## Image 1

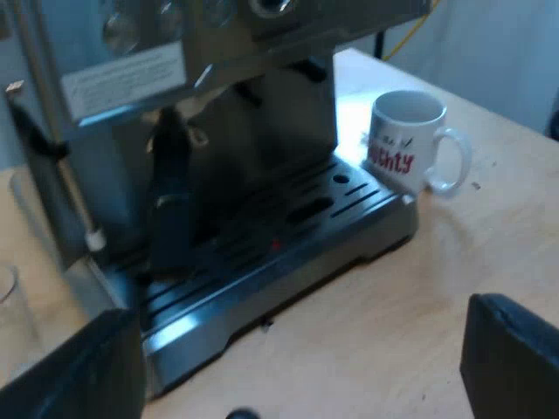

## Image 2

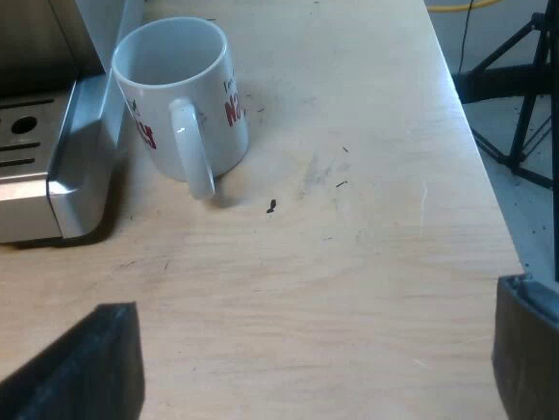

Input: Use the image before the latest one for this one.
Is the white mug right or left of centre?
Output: right
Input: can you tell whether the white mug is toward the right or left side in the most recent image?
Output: left
